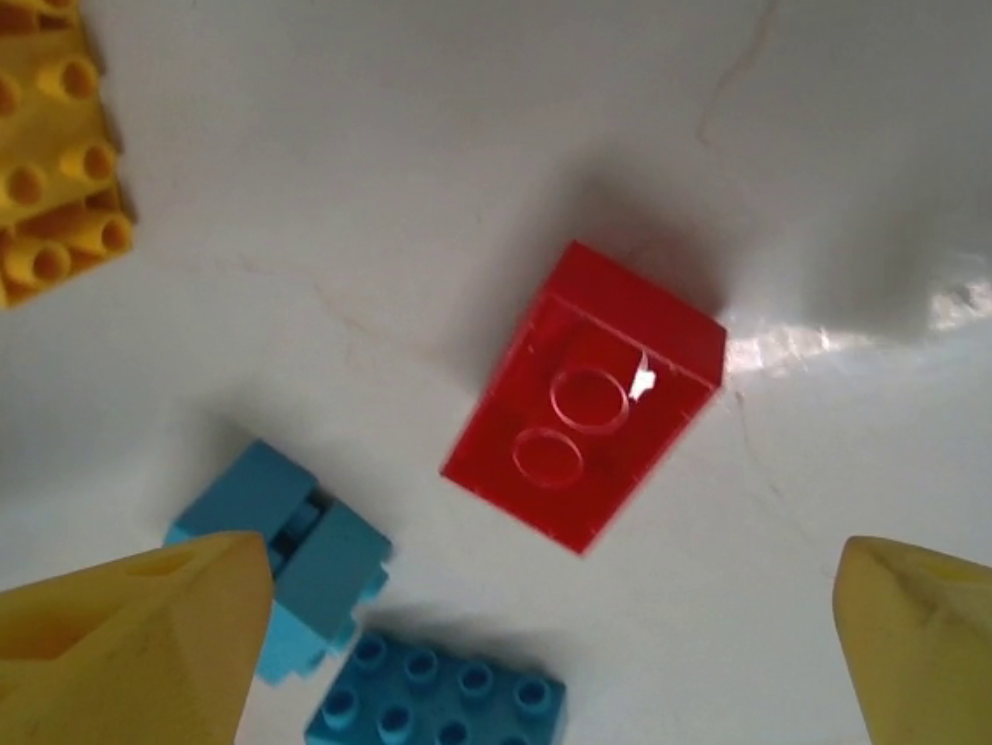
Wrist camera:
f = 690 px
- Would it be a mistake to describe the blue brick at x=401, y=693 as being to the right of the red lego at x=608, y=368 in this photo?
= yes
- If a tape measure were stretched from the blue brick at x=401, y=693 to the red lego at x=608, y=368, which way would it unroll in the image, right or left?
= right
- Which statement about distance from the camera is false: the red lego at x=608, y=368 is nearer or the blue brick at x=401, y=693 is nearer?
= the blue brick is nearer
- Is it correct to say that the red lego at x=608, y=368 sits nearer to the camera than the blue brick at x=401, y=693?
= yes
